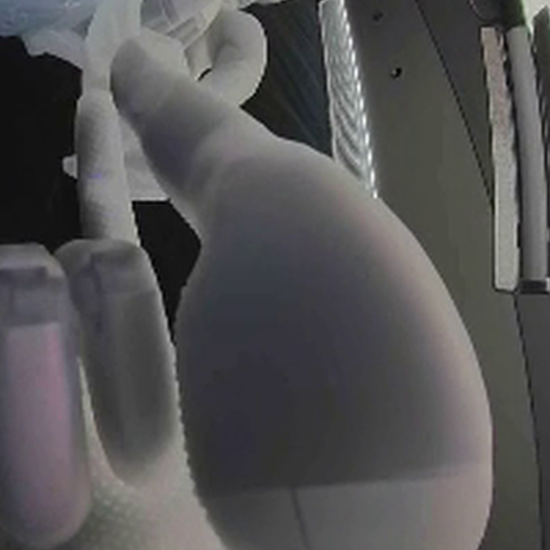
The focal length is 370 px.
Operator: At what distance from the camera does the spot at <496, 372> appear? Tell me briefly.
Robot: About 1.32 m from the camera.
Operator: Which is nearer to us in this shot, the spot at <510, 111> or the spot at <441, 1>? Tell me briefly.
Robot: the spot at <510, 111>
Operator: At what distance from the camera does the spot at <259, 100> appear? Tell me briefly.
Robot: 1.40 m, roughly.
Operator: Estimate the camera's range to the spot at <446, 37>. Tell me briefly.
Robot: That's 1.84 m.
Operator: Estimate how far from the lens the spot at <169, 279> is. Tell me briefly.
Robot: Estimated at 0.86 m.
Operator: What's the depth of the spot at <485, 215> in this frame? Tell me briefly.
Robot: 1.50 m.
Operator: How far does the spot at <169, 279> sit from the spot at <259, 100>? Tell me briefly.
Robot: Roughly 0.80 m in a straight line.
Operator: Give me the direct distance from the spot at <441, 1> to the spot at <485, 215>. Tell me briefly.
Robot: That's roughly 1.16 m.
